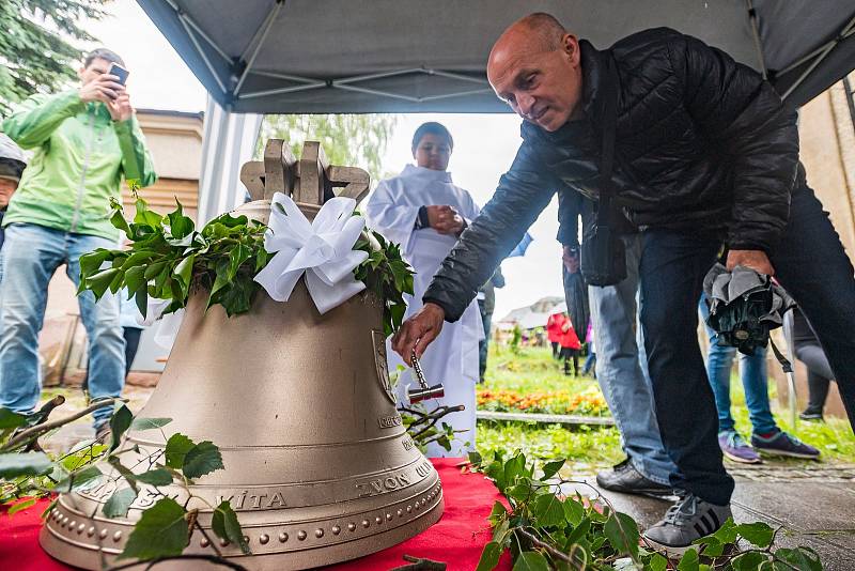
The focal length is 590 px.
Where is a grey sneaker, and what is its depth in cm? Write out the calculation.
Pixel: (686, 524)
Edge pixels: (650, 542), (729, 505)
Size in the image = sqrt((729 - 650)^2 + (542 - 505)^2) = 87 px
Real size: about 25.8 cm
Distance = focal length * real size / size in the image = 590 * 25.8 / 87 = 175.0 cm
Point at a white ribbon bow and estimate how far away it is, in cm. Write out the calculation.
Pixel: (313, 251)
Edge pixels: (289, 197), (322, 313)
Size in the image = sqrt((322 - 289)^2 + (313 - 197)^2) = 121 px
Real size: about 23.4 cm
Distance = focal length * real size / size in the image = 590 * 23.4 / 121 = 114.1 cm
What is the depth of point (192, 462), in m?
0.868
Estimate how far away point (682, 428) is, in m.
1.800
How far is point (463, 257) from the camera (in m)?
1.901
